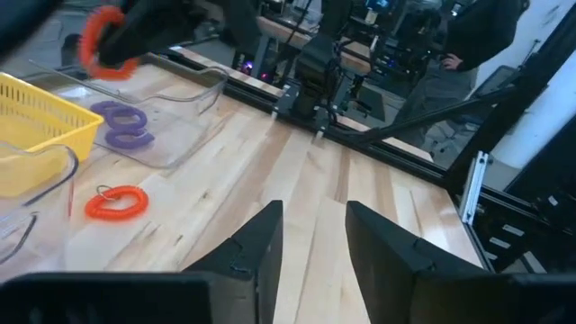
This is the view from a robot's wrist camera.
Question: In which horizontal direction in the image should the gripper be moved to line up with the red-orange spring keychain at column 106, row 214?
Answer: left

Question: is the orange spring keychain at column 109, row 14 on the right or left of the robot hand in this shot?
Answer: left

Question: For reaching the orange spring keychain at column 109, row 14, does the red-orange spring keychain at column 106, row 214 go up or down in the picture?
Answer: up

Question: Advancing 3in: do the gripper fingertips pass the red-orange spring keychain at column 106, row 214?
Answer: nope

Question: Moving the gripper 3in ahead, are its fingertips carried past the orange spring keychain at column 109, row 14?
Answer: nope

